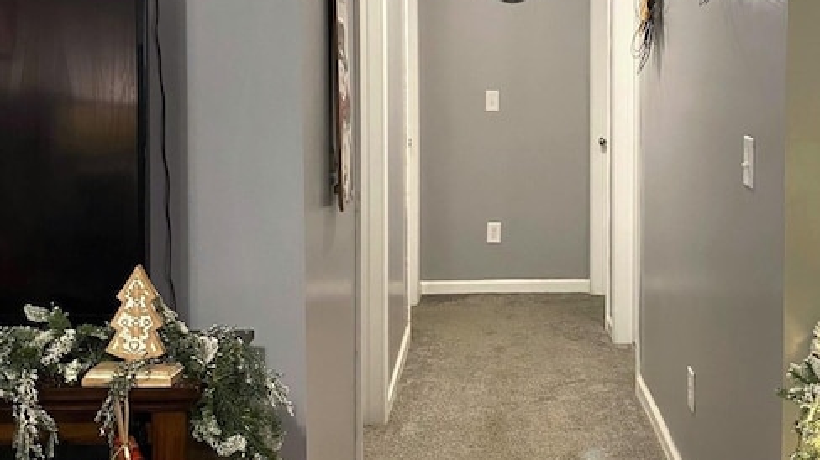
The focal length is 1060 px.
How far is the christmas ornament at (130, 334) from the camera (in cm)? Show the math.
Endpoints: (140, 265), (88, 388)
Physical size ~ 23.2 cm
Apparent size = sqrt((140 - 88)**2 + (388 - 265)**2) = 134 px
Distance from the camera = focal length * physical size / apparent size = 1060 * 23.2 / 134 = 183.5 cm
